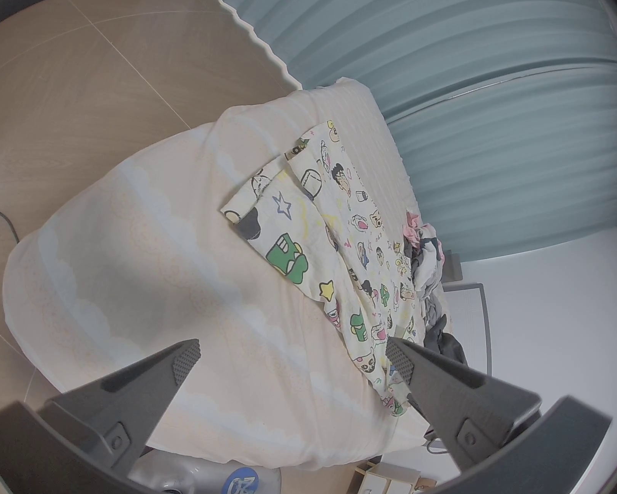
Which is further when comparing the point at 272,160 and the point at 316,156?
the point at 316,156

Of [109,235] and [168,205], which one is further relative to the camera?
[168,205]

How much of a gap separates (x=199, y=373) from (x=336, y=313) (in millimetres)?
165

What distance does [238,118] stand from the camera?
199 millimetres

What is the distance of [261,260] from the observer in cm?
16.6

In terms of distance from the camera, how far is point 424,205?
1.60 m

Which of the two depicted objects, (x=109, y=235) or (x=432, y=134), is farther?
(x=432, y=134)

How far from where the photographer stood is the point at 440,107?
3.263ft

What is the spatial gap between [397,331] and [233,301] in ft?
1.37

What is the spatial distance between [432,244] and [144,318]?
820 mm

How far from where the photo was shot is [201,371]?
0.11m

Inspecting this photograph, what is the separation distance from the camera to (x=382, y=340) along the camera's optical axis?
0.32 metres

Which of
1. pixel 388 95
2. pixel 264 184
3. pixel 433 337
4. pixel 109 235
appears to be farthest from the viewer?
pixel 388 95

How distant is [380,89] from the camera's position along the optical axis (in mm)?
1051

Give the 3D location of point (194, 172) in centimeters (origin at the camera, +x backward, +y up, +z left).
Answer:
(-13.9, 6.1, 9.2)

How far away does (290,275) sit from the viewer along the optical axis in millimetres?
182

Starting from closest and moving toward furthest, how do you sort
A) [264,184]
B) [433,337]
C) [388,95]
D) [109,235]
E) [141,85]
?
[109,235], [264,184], [141,85], [433,337], [388,95]

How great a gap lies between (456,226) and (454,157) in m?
0.70

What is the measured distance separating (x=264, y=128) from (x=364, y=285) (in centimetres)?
24.2

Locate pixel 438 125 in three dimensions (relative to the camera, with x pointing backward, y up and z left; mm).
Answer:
(-1090, 810, -896)

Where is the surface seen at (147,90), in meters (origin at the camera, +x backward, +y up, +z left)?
(-0.418, 0.519, 0.520)

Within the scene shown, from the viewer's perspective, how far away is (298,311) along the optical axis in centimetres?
19.0

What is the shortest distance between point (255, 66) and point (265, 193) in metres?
1.25
